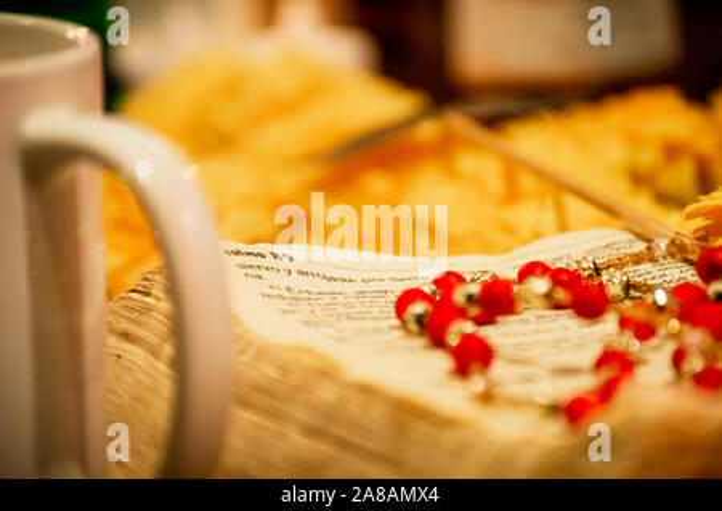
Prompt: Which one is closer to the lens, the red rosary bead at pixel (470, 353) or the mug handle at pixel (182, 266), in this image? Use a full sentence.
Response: Between the red rosary bead at pixel (470, 353) and the mug handle at pixel (182, 266), the one that comes first in depth is the mug handle.

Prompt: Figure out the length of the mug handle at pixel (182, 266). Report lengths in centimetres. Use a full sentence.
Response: Lengthwise, the mug handle at pixel (182, 266) comes in at around 6.4 cm.

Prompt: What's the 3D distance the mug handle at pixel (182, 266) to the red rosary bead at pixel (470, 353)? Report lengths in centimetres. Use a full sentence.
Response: The Euclidean distance from the mug handle at pixel (182, 266) to the red rosary bead at pixel (470, 353) measures 7.8 cm.

